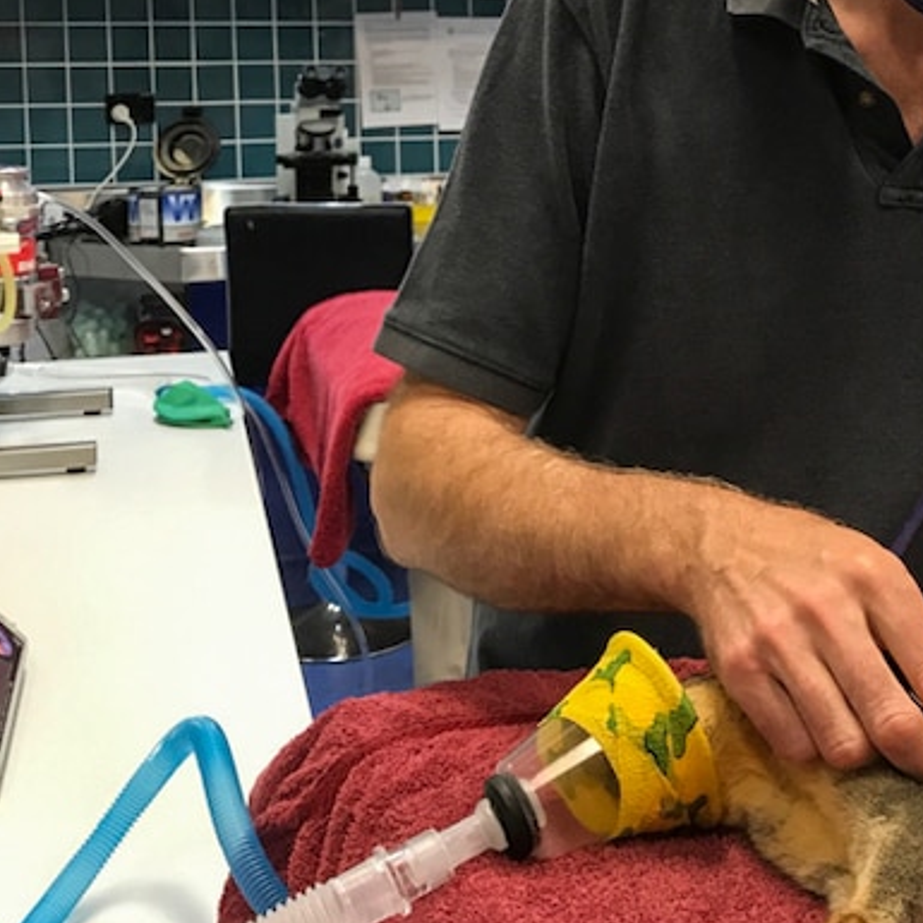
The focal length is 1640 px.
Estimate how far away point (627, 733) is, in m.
0.790
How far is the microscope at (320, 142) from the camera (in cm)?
421.9
